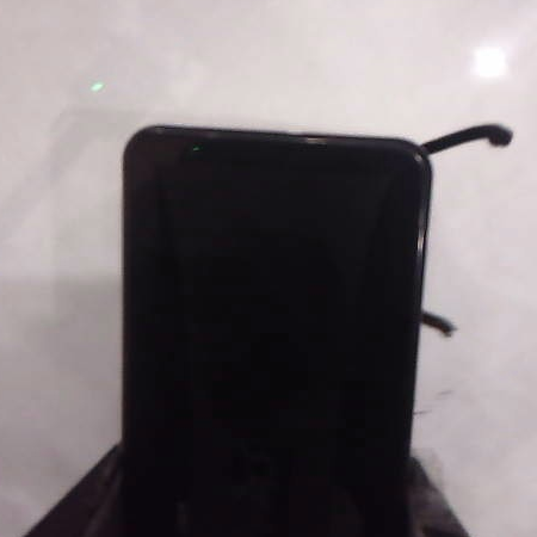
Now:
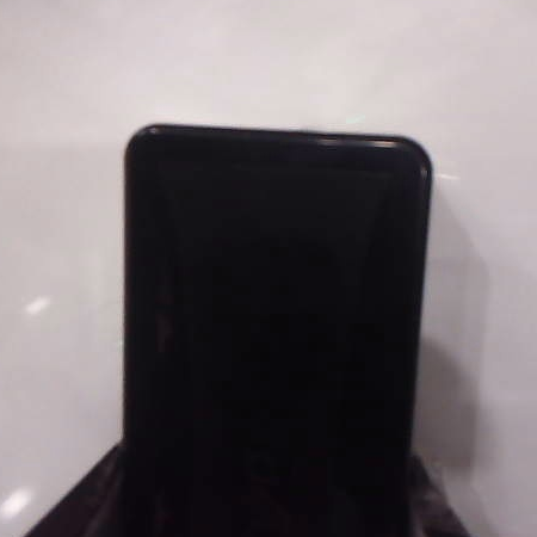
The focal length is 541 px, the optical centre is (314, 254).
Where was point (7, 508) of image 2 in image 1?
out of view
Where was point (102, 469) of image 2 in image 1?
on the gripper
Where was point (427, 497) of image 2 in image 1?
on the gripper
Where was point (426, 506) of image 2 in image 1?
on the gripper
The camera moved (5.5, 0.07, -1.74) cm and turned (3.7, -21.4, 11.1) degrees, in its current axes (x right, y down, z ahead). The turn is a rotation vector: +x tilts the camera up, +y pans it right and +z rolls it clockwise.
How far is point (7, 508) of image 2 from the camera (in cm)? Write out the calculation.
Same point in image 1: out of view, so can't triangulate
Estimated depth: about 17.4 cm
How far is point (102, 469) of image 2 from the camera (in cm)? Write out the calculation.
Same point in image 1: it moves with the camera, so can't triangulate
Estimated depth: about 8.5 cm
